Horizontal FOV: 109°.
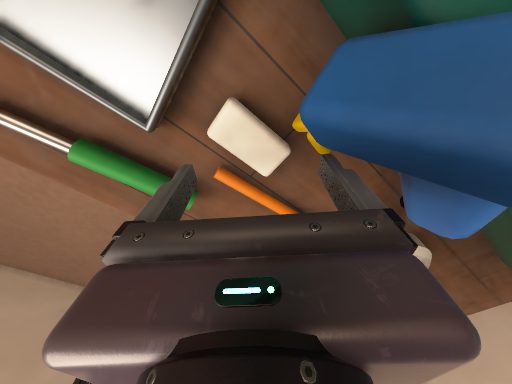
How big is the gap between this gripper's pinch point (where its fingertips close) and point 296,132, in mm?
80

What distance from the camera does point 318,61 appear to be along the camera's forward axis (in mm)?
170

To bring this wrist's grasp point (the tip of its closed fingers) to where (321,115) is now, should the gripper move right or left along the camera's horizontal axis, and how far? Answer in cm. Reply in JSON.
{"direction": "right", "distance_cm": 3.8}

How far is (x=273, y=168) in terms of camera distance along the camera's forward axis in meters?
0.21

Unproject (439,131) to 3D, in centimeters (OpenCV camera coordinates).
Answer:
(6.8, -2.3, 6.8)

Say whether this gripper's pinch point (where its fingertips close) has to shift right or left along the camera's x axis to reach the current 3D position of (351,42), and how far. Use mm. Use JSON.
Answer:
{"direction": "right", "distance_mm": 56}

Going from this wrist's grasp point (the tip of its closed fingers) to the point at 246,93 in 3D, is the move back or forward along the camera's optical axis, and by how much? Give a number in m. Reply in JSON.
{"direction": "forward", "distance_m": 0.021}

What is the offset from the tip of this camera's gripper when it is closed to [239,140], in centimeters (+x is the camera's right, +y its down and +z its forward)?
(-1.7, -3.3, 2.5)

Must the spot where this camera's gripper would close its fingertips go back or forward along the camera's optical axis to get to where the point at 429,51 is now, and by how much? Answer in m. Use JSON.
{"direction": "back", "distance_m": 0.085}

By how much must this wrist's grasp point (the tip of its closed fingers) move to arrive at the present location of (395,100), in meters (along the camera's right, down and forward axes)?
(0.061, -0.019, -0.083)

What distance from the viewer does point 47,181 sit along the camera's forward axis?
1105 mm

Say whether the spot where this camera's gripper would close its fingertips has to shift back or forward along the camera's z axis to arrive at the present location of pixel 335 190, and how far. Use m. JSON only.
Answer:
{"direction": "back", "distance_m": 0.036}

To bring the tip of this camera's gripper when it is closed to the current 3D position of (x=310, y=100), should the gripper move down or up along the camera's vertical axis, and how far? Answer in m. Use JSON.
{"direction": "up", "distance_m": 0.036}

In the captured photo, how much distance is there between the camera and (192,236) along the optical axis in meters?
0.07

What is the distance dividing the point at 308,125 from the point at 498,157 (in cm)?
8.3

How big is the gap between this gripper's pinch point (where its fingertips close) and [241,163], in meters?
0.07

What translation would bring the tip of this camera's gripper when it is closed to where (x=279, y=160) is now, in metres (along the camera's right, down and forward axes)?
(0.026, -0.015, 0.040)

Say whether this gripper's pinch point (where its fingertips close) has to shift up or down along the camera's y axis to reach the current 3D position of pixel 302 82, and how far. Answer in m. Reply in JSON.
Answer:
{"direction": "up", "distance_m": 0.088}

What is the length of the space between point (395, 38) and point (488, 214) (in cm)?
11.2

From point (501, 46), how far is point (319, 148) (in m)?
0.11
